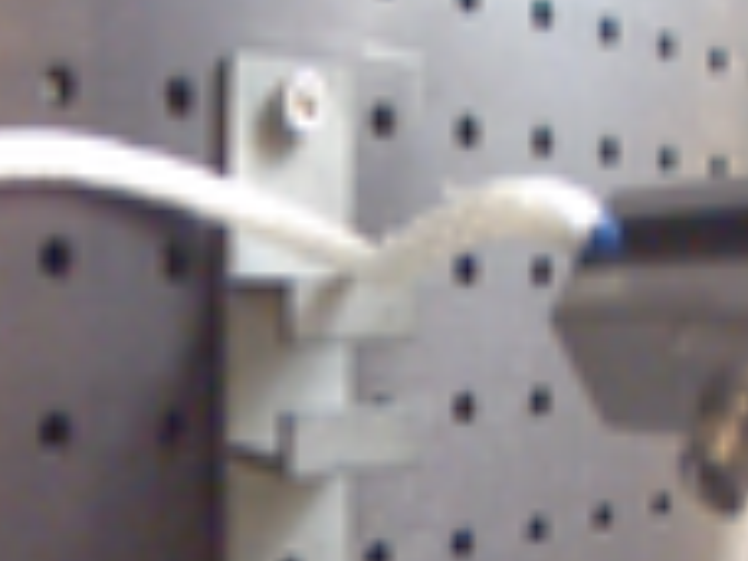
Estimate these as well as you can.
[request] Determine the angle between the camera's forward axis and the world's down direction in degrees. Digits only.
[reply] 35
